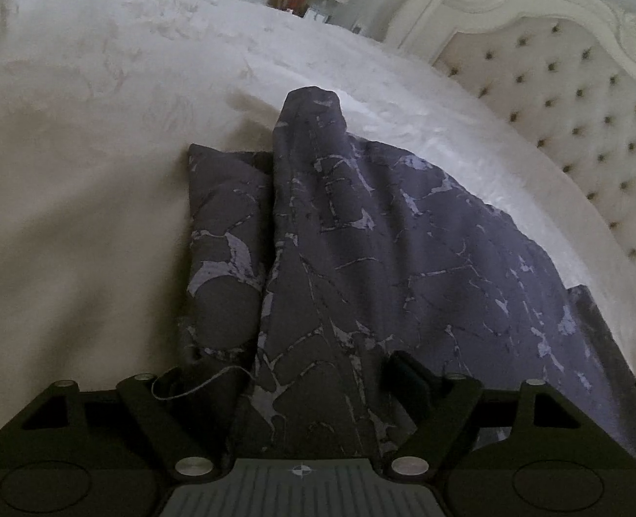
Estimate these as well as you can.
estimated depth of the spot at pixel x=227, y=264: 130 millimetres
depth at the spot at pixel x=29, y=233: 115 millimetres
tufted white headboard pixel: x=574, y=119
